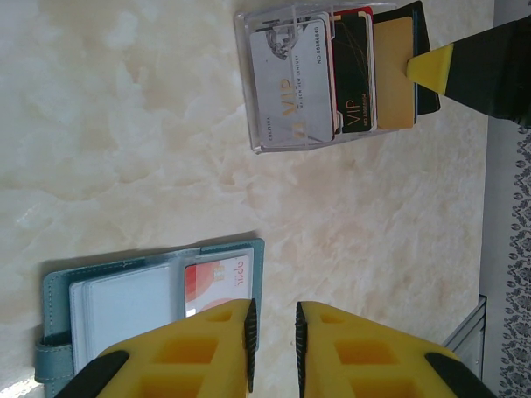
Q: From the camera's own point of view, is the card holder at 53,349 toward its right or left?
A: left
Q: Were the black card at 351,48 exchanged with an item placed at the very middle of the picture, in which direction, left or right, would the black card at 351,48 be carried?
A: left
